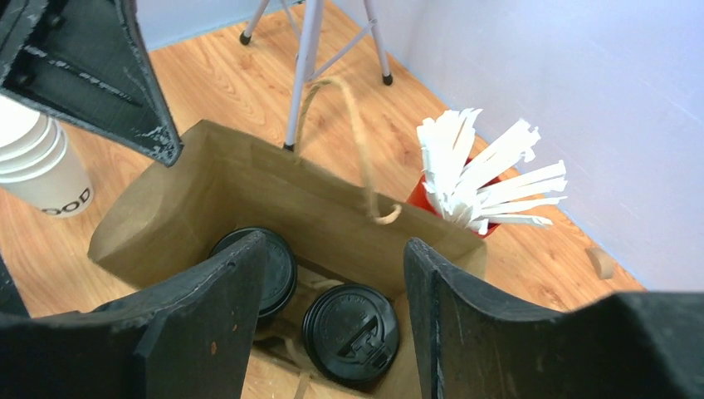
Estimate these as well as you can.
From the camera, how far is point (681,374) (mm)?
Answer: about 30 millimetres
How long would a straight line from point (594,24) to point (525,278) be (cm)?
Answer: about 36.3 centimetres
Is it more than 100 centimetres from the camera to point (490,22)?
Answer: no
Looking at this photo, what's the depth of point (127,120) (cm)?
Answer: about 18.8 centimetres
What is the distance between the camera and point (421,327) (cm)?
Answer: about 11.0 centimetres
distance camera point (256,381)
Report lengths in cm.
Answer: about 41.0 centimetres
